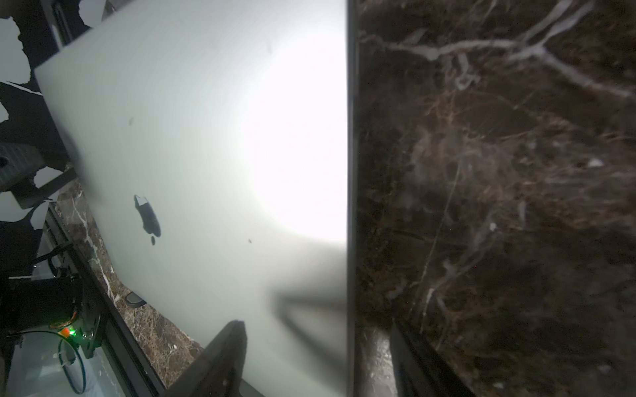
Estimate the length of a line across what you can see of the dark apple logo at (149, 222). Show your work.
Real size ≈ 2.9 cm
Opposite edges: (140, 197), (155, 237)
Size in pixels = √((155 - 140)² + (237 - 197)²) = 43 px
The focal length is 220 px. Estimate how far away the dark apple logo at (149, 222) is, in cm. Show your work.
Distance = focal length × real size / size in pixels = 220 × 2.9 / 43 = 14.8 cm
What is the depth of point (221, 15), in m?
0.074
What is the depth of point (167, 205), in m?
0.138
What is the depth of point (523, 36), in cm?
11.1
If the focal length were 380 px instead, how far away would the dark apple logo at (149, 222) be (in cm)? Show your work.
Distance = focal length × real size / size in pixels = 380 × 2.9 / 43 = 25.6 cm
